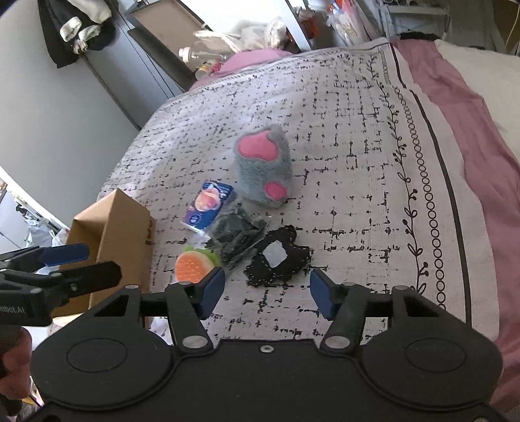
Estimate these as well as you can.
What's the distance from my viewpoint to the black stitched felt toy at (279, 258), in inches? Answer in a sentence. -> The black stitched felt toy at (279, 258) lies at roughly 9 inches from the camera.
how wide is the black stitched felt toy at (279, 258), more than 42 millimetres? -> yes
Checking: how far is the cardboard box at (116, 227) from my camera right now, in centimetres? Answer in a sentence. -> The estimated depth of the cardboard box at (116, 227) from the camera is 29 centimetres.
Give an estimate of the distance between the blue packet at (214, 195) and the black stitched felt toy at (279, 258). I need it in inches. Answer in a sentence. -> The segment joining the blue packet at (214, 195) and the black stitched felt toy at (279, 258) has a length of 5 inches.
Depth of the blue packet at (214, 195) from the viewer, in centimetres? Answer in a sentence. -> From the lens, the blue packet at (214, 195) is about 31 centimetres away.
